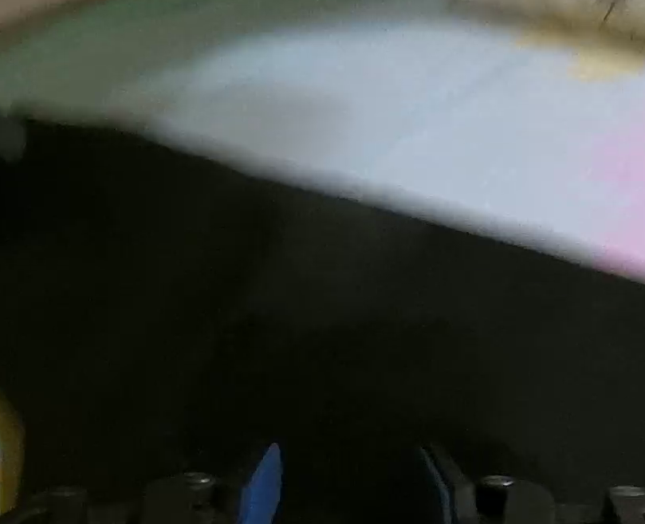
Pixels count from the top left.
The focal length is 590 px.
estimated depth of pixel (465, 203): 306 mm.
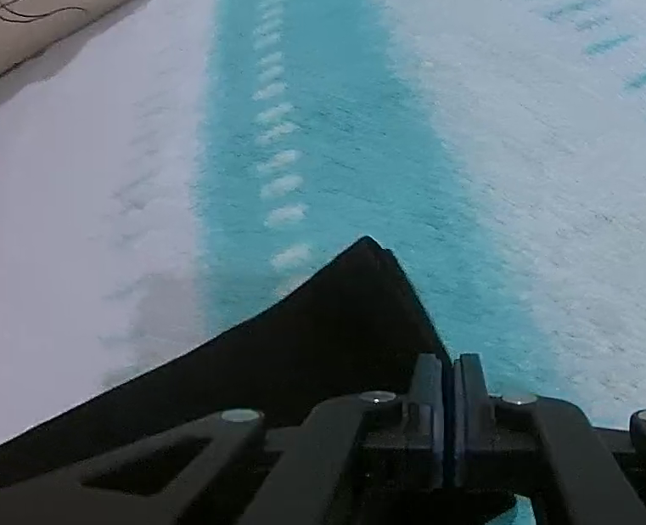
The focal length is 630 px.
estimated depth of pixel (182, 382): 205 mm.
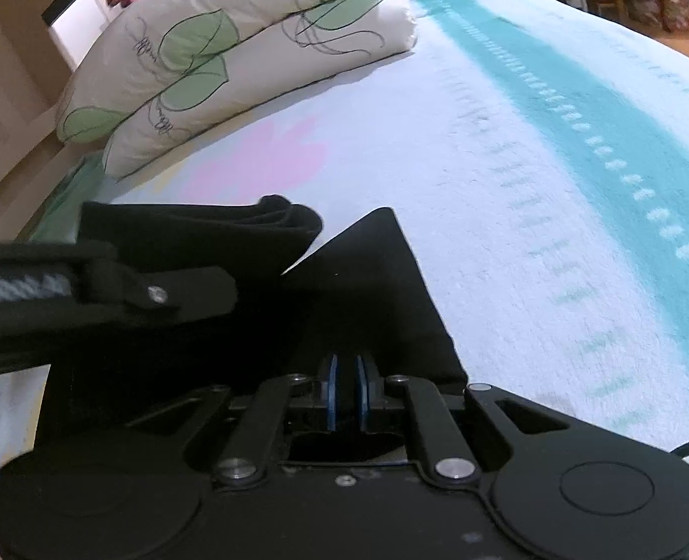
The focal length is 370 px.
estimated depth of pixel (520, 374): 150 mm.
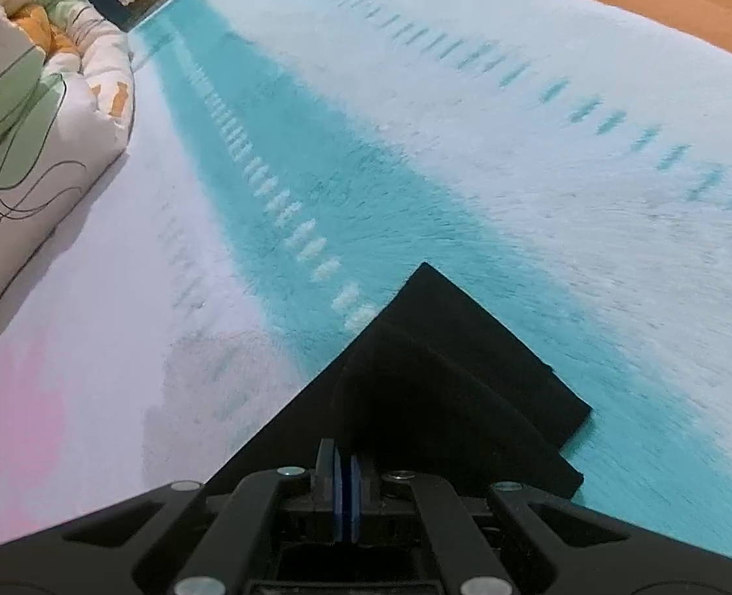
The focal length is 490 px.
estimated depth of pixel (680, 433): 143 mm.
